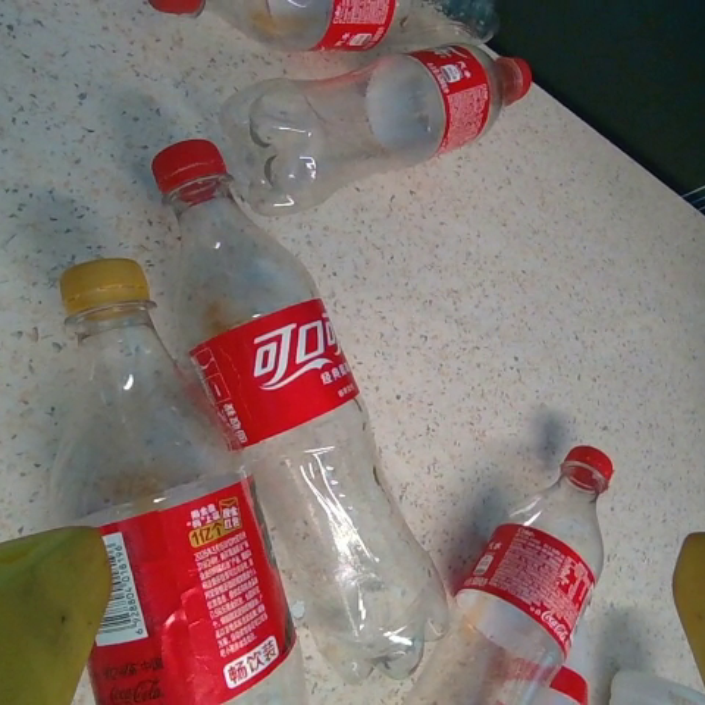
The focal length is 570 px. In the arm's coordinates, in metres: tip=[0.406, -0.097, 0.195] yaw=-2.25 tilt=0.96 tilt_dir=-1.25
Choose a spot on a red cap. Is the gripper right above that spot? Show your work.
Red cap: pixel (191, 160)
Where the gripper would land: (169, 539)
Error right in the picture ≈ -0.001 m
Error up in the picture ≈ 0.151 m
Picture right, in the arm's axes = (cos(yaw), sin(yaw)) = (cos(-2.25), sin(-2.25)) = (-0.628, -0.778)
Picture up, in the arm's axes = (-sin(yaw), cos(yaw)) = (0.778, -0.628)
Move = error right × picture right + error up × picture up = -0.001 × (-0.628, -0.778) + 0.151 × (0.778, -0.628) = (0.118, -0.094) m
Target = tip + move = (0.406, -0.097) + (0.118, -0.094) = (0.524, -0.191) m
Distance to move = √(0.118² + (-0.094)²) = 0.151 m
Lined up (within 0.02 m)? 0.151 ≥ 0.02, so no
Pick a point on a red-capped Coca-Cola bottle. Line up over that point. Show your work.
Red-capped Coca-Cola bottle: pixel (256, 329)
Where the gripper would land: (169, 539)
Error right in the picture ≈ 0.028 m
Error up in the picture ≈ 0.078 m
Picture right, in the arm's axes = (cos(yaw), sin(yaw)) = (cos(-2.25), sin(-2.25)) = (-0.628, -0.778)
Picture up, in the arm's axes = (-sin(yaw), cos(yaw)) = (0.778, -0.628)
Move = error right × picture right + error up × picture up = 0.028 × (-0.628, -0.778) + 0.078 × (0.778, -0.628) = (0.043, -0.071) m
Target = tip + move = (0.406, -0.097) + (0.043, -0.071) = (0.449, -0.168) m
Distance to move = √(0.043² + (-0.071)²) = 0.083 m
Already lined up (within 0.02 m)? 0.083 ≥ 0.02, so no
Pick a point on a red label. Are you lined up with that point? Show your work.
Red label: pixel (275, 370)
Where the gripper would land: (169, 539)
Error right in the picture ≈ 0.037 m
Error up in the picture ≈ 0.064 m
Picture right, in the arm's axes = (cos(yaw), sin(yaw)) = (cos(-2.25), sin(-2.25)) = (-0.628, -0.778)
Picture up, in the arm's axes = (-sin(yaw), cos(yaw)) = (0.778, -0.628)
Move = error right × picture right + error up × picture up = 0.037 × (-0.628, -0.778) + 0.064 × (0.778, -0.628) = (0.027, -0.069) m
Target = tip + move = (0.406, -0.097) + (0.027, -0.069) = (0.433, -0.166) m
Distance to move = √(0.027² + (-0.069)²) = 0.074 m
Lined up (within 0.02 m)? 0.074 ≥ 0.02, so no
